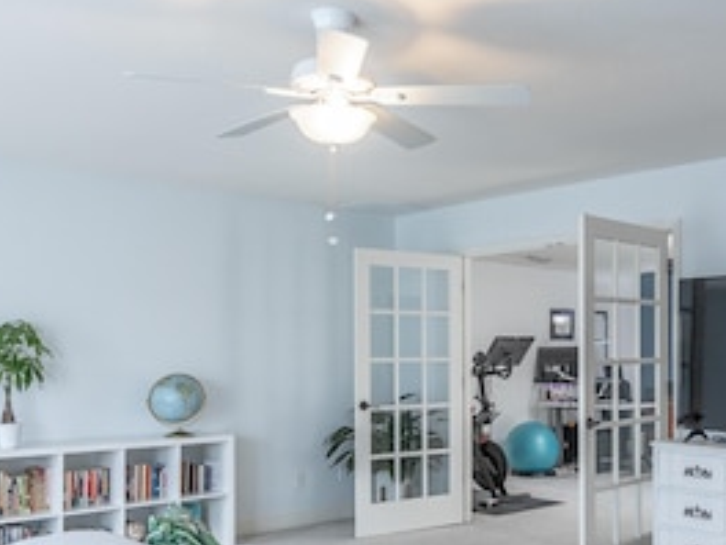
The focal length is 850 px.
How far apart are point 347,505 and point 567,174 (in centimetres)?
289

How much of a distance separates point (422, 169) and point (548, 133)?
1003 millimetres

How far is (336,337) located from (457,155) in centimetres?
213

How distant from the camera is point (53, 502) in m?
4.62

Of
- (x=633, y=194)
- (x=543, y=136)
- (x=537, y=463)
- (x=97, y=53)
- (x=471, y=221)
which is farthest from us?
(x=537, y=463)

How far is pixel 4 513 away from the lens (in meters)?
4.48

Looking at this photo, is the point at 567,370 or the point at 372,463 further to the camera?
the point at 567,370

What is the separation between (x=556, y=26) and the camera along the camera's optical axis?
2.71m

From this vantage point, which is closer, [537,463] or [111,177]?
[111,177]

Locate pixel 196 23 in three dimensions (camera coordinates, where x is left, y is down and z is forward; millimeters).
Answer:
(497, -754, 2768)

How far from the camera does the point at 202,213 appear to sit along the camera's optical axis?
18.4ft

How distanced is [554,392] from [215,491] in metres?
4.45

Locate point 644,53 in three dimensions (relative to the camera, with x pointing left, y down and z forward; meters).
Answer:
(-0.98, -0.75, 2.94)

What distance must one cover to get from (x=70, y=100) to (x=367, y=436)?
2876 millimetres

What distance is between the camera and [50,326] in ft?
16.5

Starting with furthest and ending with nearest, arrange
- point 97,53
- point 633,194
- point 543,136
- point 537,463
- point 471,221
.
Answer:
point 537,463, point 471,221, point 633,194, point 543,136, point 97,53

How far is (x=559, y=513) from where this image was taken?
6118 mm

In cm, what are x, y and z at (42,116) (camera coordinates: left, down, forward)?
(138, -66, 398)

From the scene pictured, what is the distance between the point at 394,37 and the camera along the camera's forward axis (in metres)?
2.83

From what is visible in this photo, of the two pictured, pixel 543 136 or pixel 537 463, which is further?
pixel 537 463

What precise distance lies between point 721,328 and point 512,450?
149 inches

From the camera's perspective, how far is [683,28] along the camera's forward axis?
2701 mm

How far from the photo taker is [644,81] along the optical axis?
3.24 metres
